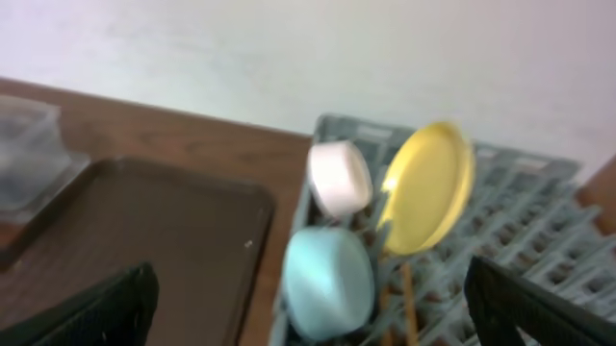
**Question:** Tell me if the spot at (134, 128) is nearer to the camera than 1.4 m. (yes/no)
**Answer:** yes

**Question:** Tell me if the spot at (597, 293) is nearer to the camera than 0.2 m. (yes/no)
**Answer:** no

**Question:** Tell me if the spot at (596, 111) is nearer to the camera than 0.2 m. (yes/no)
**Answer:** no

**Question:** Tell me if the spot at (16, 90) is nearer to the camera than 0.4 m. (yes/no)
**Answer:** no

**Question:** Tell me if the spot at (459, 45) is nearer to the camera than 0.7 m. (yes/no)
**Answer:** yes

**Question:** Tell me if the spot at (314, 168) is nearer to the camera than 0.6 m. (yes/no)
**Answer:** yes

